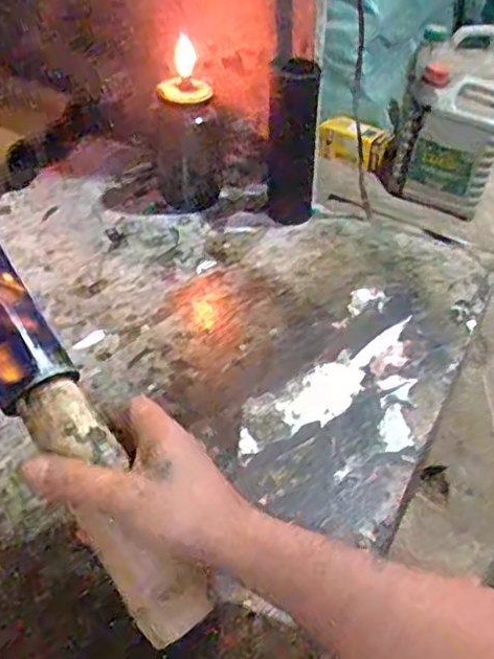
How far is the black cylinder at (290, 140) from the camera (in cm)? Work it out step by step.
Opposite edges: (297, 56), (286, 224)
Physical size: about 19.3 cm
Size in the image = sqrt((297 - 286)^2 + (224 - 56)^2) = 168 px
Focal length: about 670 px
Distance = focal length * physical size / size in the image = 670 * 19.3 / 168 = 77.0 cm
